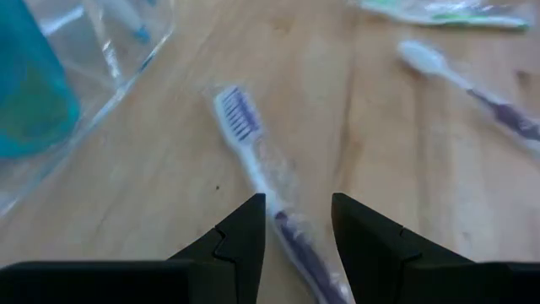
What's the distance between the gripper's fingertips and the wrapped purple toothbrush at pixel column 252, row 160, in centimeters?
Approx. 3.2 cm
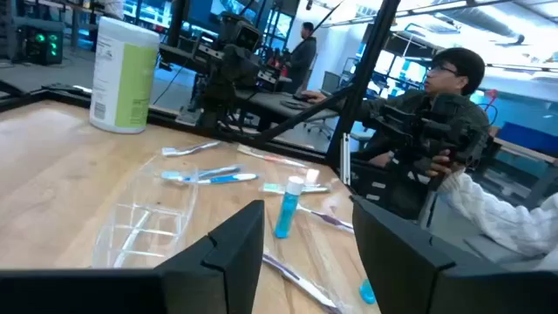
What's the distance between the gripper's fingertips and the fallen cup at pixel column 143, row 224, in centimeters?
Approx. 31.5 cm
